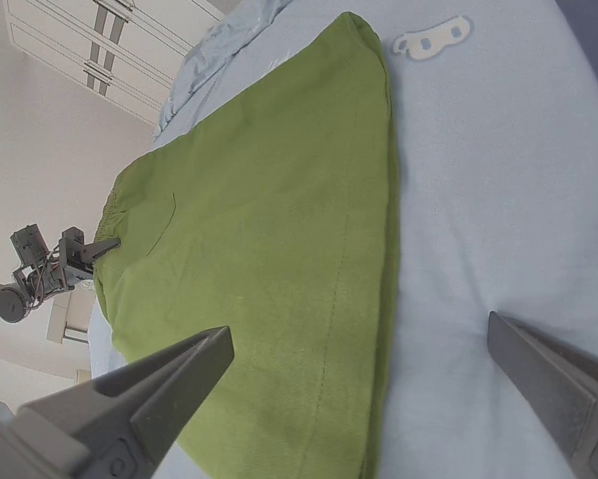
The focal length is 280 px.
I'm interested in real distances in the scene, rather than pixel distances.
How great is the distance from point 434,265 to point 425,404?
5.0 centimetres

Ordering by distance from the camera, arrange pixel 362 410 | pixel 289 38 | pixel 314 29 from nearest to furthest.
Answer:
1. pixel 362 410
2. pixel 314 29
3. pixel 289 38

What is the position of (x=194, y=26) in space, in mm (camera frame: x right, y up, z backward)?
(-574, 1018, -1112)

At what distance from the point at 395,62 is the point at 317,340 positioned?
0.530 feet

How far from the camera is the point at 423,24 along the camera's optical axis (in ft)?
0.435

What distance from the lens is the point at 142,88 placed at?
5.692 feet

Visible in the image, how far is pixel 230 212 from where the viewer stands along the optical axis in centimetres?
17.8

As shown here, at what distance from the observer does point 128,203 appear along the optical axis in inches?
18.29

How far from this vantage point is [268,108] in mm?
202

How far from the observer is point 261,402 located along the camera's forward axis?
11.1 centimetres

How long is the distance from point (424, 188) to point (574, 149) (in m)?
0.061

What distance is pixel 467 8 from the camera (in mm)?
107

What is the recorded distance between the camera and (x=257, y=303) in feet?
0.446

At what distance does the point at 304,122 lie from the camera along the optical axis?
0.542 ft

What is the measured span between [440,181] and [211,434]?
0.516 feet

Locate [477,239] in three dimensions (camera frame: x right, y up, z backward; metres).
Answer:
(0.062, -0.002, -0.084)

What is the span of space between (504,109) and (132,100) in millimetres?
2546

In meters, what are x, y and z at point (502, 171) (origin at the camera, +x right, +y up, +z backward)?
(0.074, 0.023, -0.082)

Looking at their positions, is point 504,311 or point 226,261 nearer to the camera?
point 504,311

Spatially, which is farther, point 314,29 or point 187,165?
point 187,165

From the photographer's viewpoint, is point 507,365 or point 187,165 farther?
point 187,165

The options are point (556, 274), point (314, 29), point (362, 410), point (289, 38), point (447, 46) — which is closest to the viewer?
point (556, 274)

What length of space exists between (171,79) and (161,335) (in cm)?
191.7
